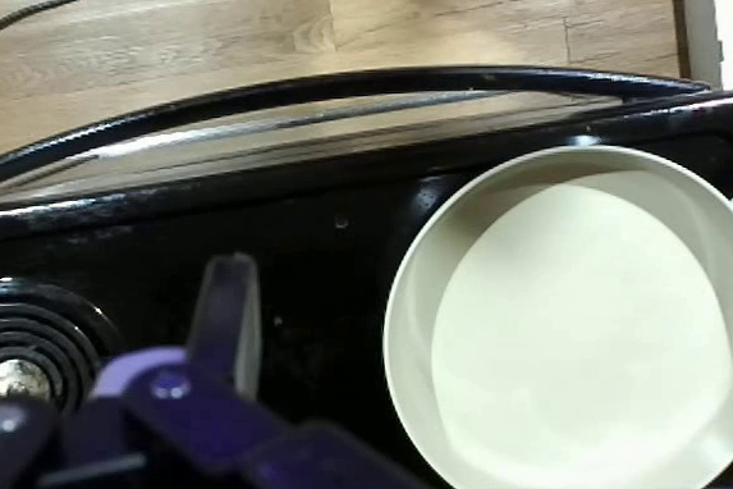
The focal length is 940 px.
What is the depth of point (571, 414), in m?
0.730
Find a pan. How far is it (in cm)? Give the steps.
Position in the image: (575, 382)
Opposite edges: (646, 152), (711, 480)
Apparent size = sqrt((711 - 646)^2 + (480 - 152)^2) = 334 px
Real size ≈ 24.6 cm
Depth = focal length * real size / apparent size = 940 * 24.6 / 334 = 69.2 cm
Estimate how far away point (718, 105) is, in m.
0.704
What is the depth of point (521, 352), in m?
0.729
